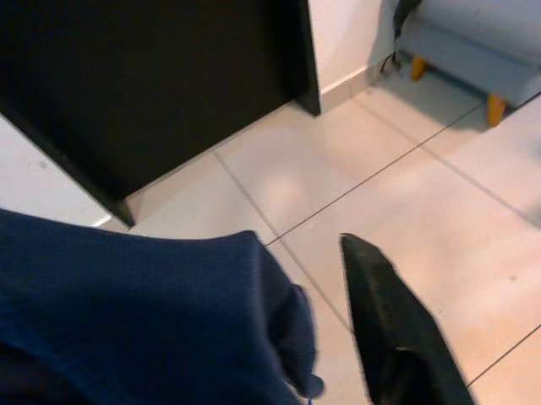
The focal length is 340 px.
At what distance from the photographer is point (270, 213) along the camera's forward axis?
106.7 cm

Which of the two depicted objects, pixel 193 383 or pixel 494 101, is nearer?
pixel 193 383

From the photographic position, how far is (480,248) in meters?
0.889

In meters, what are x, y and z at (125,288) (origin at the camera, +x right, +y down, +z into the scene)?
(-0.030, 0.019, 0.070)

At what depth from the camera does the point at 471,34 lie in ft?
2.953

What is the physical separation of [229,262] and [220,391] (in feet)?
0.088

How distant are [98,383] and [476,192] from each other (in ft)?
3.603

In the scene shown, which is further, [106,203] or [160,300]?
[106,203]

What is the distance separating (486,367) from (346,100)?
3.065ft

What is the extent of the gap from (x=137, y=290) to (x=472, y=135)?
1.231 metres

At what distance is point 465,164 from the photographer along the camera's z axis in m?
1.026

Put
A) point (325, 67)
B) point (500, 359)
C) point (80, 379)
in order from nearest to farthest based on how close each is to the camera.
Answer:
1. point (80, 379)
2. point (500, 359)
3. point (325, 67)

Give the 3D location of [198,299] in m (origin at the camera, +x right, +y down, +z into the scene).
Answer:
(-0.015, 0.021, 0.069)

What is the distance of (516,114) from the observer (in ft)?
3.606

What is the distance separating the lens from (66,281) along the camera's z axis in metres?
0.070

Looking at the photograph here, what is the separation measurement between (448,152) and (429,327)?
44.23 inches

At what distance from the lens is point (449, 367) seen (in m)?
0.068

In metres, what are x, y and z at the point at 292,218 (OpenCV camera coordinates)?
(0.067, 0.068, 1.039)

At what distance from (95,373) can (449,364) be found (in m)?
0.070

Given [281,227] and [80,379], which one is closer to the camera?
[80,379]

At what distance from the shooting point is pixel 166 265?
71 mm

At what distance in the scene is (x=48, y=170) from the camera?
2.986ft

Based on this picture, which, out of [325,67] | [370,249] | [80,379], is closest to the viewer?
[80,379]
